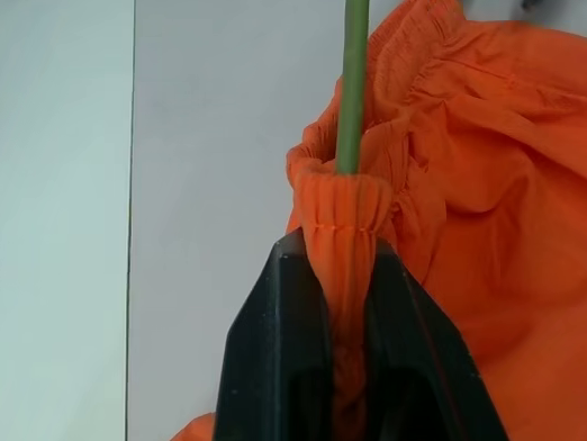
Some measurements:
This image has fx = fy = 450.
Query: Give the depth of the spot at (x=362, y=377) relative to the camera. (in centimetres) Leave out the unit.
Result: 7
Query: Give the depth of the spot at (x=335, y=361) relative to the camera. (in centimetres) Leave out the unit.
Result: 7
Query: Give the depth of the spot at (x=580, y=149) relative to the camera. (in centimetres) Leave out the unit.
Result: 19
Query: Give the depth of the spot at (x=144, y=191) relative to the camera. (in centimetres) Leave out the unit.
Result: 34
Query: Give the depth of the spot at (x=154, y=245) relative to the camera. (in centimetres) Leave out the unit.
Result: 32
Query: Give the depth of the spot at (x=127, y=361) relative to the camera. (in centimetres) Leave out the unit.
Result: 29
